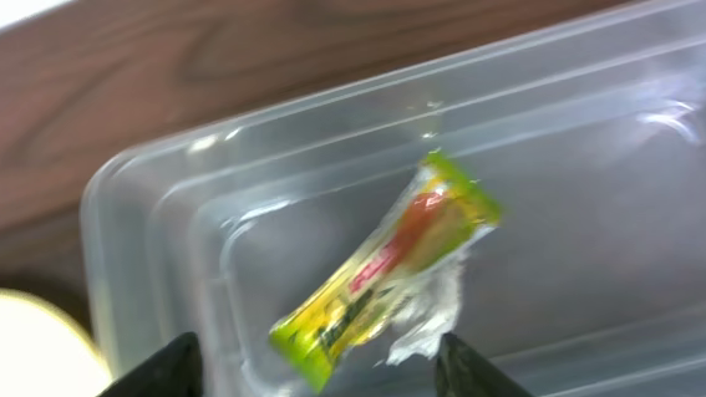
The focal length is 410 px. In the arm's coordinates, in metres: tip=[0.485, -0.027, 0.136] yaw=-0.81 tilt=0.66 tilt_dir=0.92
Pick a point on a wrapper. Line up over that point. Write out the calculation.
Wrapper: at (443, 213)
Where the gripper would land: (340, 340)
Gap right in the image ≈ 0.051 m
Gap up in the image ≈ 0.061 m
Image right, in the arm's axes = (cos(yaw), sin(yaw)) = (cos(-0.81), sin(-0.81)) = (0.689, -0.724)
Image up, in the arm's axes = (-sin(yaw), cos(yaw)) = (0.724, 0.689)
Move = gap right * image right + gap up * image up = 0.051 * (0.689, -0.724) + 0.061 * (0.724, 0.689) = (0.079, 0.005) m
New position = tip + move = (0.485, -0.027) + (0.079, 0.005) = (0.564, -0.022) m
Distance to move = sqrt(0.079^2 + 0.005^2) = 0.079 m
Lined up before the move (within 0.02 m)? 0.079 >= 0.02, so no
